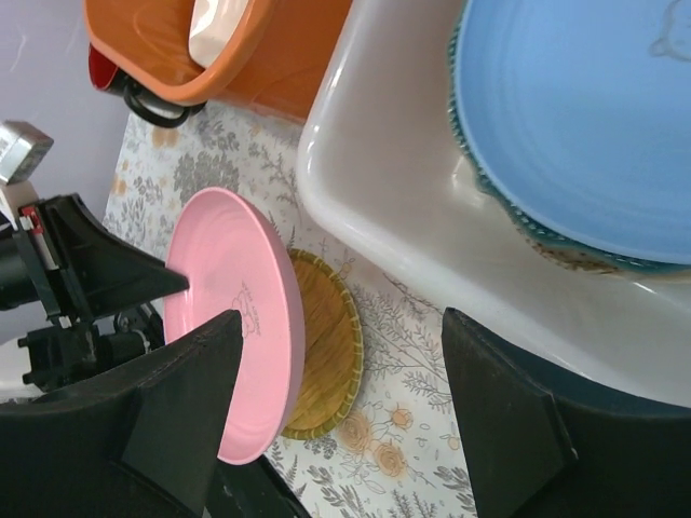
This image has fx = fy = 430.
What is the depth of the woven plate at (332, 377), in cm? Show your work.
Actual size ≈ 14.8 cm
Edges: (320, 435), (328, 267)
Size in pixels = sqrt((328 - 320)^2 + (435 - 267)^2) = 168 px
Depth = focal length * actual size / size in pixels = 430 * 14.8 / 168 = 37.9 cm
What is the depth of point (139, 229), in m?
0.655
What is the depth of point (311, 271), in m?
0.391
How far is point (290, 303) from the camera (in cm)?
25.1
